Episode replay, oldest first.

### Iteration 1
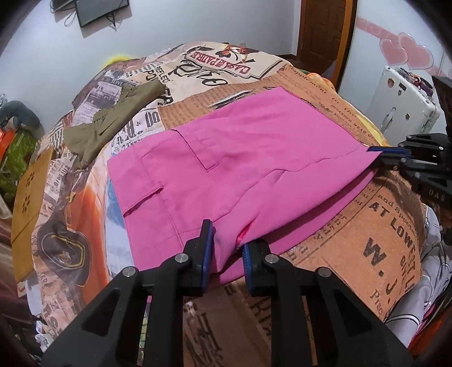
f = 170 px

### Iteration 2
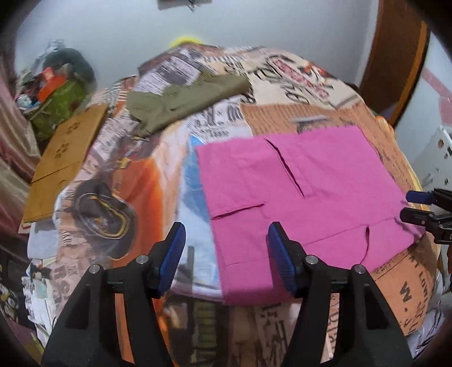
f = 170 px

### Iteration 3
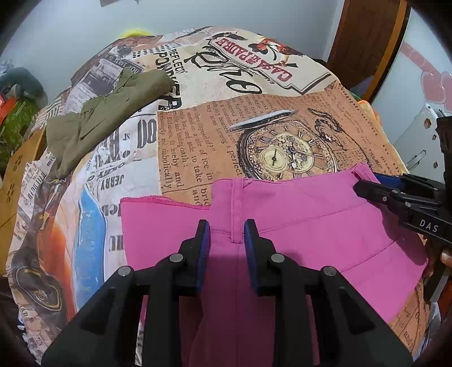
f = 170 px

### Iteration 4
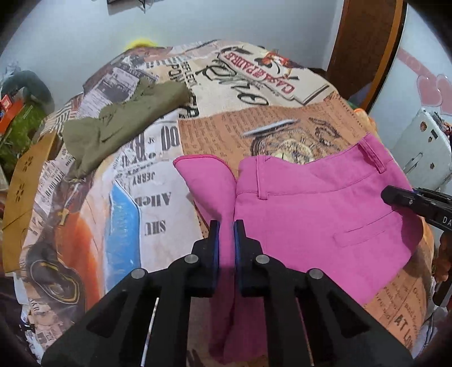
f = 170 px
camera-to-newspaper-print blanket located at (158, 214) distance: 16.9 centimetres.
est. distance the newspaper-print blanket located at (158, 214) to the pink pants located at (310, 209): 15.0 centimetres.
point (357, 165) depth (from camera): 16.5 centimetres.
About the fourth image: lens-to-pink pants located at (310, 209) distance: 14.4 centimetres.
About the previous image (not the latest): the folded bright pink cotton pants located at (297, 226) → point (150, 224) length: 11.1 centimetres.
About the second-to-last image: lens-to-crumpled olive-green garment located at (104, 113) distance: 23.4 centimetres.
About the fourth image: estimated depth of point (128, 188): 18.9 centimetres.
